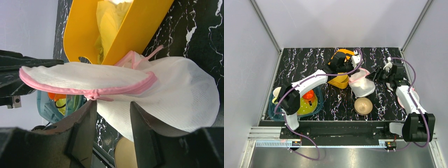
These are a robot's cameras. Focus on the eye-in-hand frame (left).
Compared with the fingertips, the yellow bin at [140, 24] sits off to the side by 2.0 inches to the right.
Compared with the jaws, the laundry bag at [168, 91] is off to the right.
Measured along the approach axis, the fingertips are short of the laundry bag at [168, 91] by 1.2 inches.
